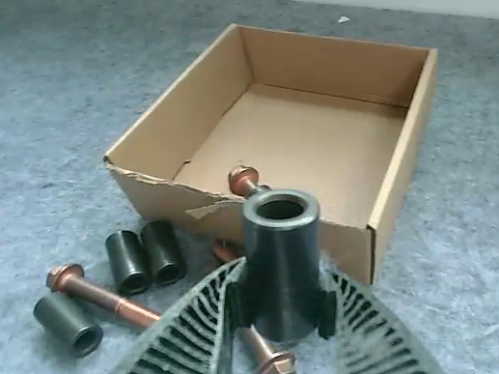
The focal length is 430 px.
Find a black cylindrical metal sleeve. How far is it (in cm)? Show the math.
Location: (62, 317)
Edge pixels: (42, 297), (94, 349)
Size in the image = sqrt((94 - 42)**2 + (349 - 297)**2) = 74 px
Real size ~ 3.8 cm
Distance = focal length * real size / size in the image = 430 * 3.8 / 74 = 22.1 cm
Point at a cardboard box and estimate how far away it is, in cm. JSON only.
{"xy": [321, 112], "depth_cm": 32.6}
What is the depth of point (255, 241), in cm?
10.4
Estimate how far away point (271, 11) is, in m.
0.452
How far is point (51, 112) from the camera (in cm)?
36.2
